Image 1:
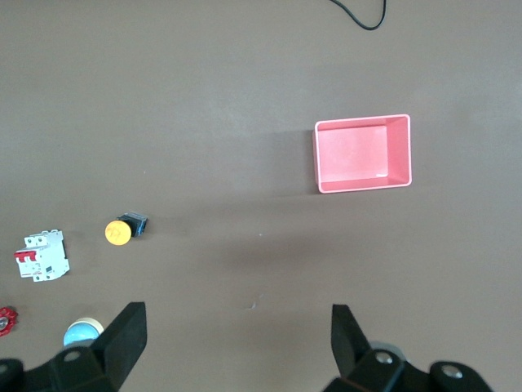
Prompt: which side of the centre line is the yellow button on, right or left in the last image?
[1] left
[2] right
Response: 1

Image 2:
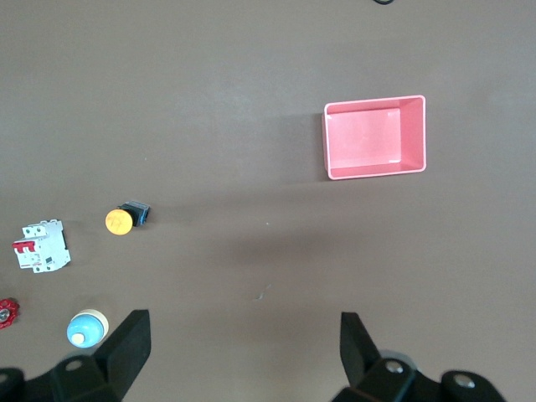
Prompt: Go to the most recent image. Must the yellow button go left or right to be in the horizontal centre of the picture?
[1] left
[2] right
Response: 2

